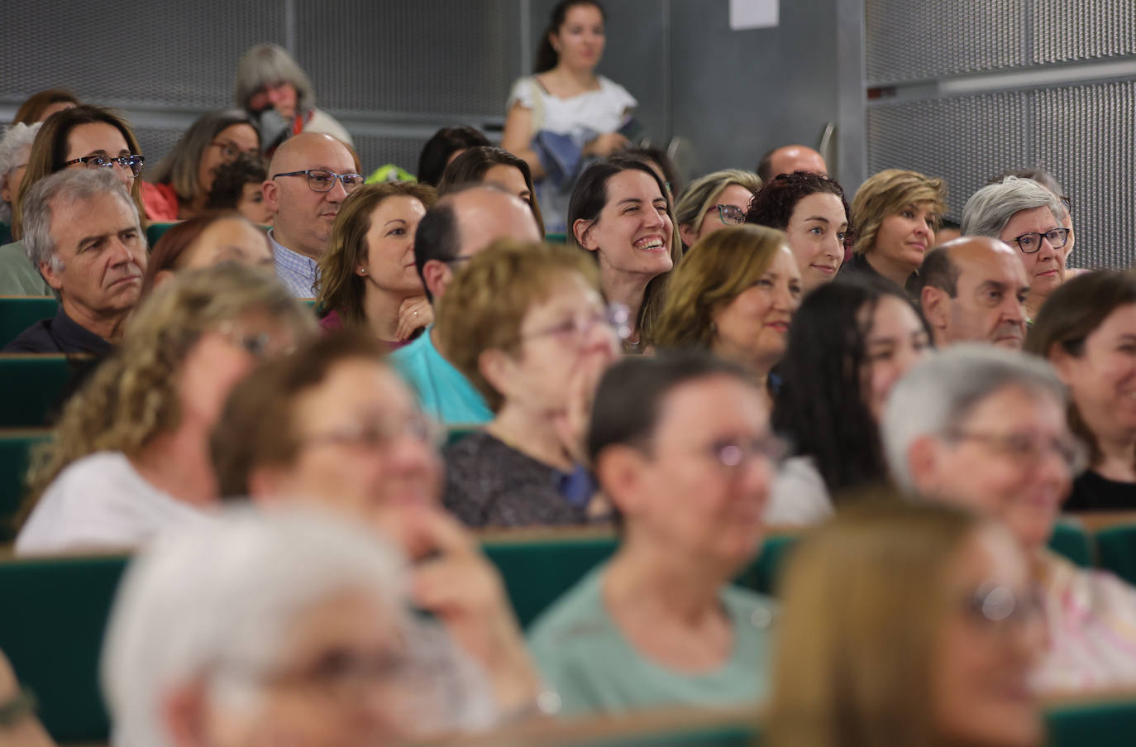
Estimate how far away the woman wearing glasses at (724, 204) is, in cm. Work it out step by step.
Opposite edges: (677, 223), (761, 180)
Real size ≈ 28.4 cm
Size in pixels = √((761 − 677)² + (223 − 180)²) = 94 px
Focal length ≈ 2930 px
Distance from the camera = focal length × real size / size in pixels = 2930 × 28.4 / 94 = 885.2 cm
